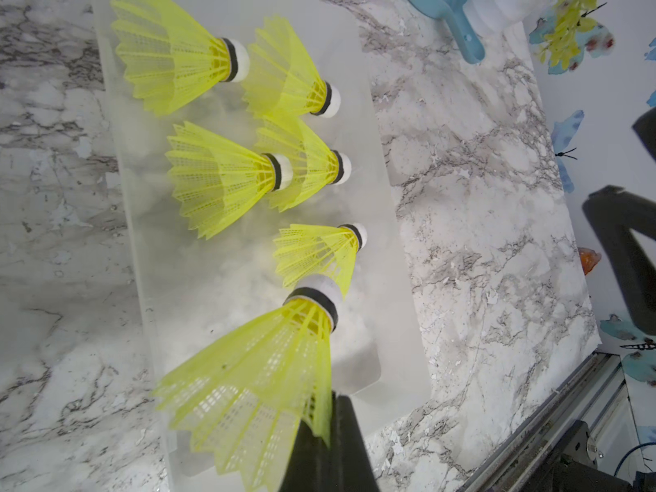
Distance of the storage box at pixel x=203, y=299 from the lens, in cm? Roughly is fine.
Approximately 19 centimeters.
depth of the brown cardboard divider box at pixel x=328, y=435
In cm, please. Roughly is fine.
I don't see the brown cardboard divider box anywhere in the frame.
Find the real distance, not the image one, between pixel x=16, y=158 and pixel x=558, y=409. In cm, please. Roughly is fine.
Looks like 62 centimeters.
